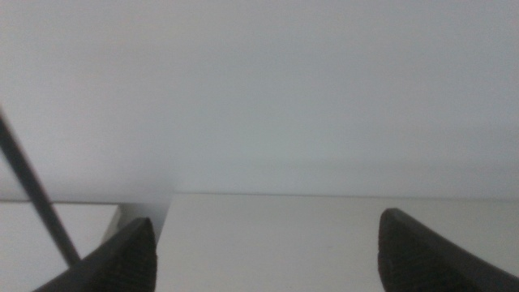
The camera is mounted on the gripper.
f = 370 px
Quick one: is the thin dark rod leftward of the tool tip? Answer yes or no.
yes
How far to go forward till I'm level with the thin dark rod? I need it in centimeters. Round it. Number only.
25
